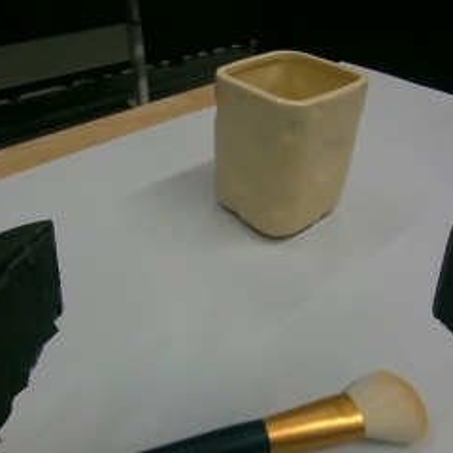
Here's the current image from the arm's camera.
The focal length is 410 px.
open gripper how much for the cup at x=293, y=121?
10 centimeters
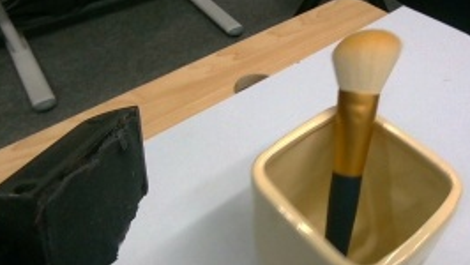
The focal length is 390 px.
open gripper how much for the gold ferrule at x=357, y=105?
2 centimeters
